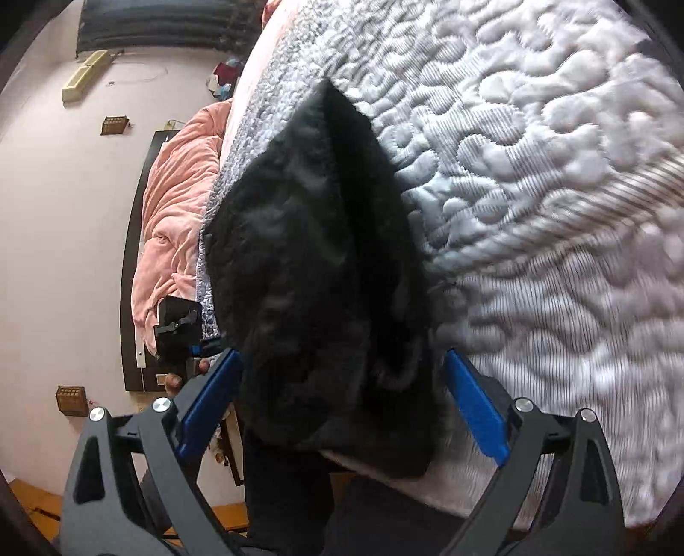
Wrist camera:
How far is the spot at (274, 58) located from the pants located at (316, 274)? Measure in mm.
around 606 mm
How far is the pink blanket located at (175, 205) located from the quilt located at (535, 193)? Measure in mm.
around 1224 mm
How far is the spot at (414, 229) located from the spot at (484, 354)? Measure in mm.
around 72 mm
How far is the spot at (152, 411) located from the spot at (197, 91)? Measure in mm.
around 2977 mm
How far is the spot at (219, 78) located from the spot at (381, 123)? Measure in mm.
around 2655 mm
Say the depth of the pink blanket located at (175, 205). Measure in mm.
around 949 mm
Answer this for the image: the spot at (197, 91) closer to the camera than the quilt located at (535, 193)?
no
